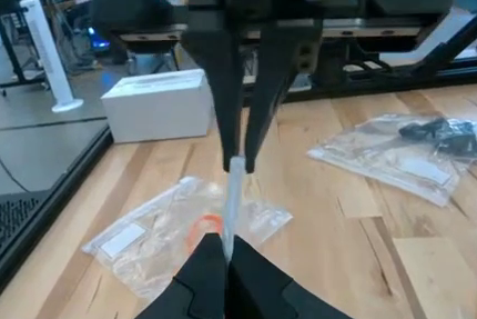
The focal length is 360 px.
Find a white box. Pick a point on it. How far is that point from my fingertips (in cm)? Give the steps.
Where the fingertips would meet: at (224, 253), depth ≈ 11.0 cm
White box: at (158, 105), depth ≈ 54.1 cm
Ahead = object depth − fingertip depth = 54.1 − 11.0 = 43.1 cm
Right of the fingertips ≈ -6.0 cm
Down from the fingertips ≈ -14.7 cm
Total distance = √(ahead² + right² + down²) = √(43.1² + (-6.0)² + (-14.7)²) = 45.9 cm
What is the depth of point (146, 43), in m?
0.232
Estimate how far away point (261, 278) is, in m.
0.075
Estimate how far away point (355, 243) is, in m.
0.318
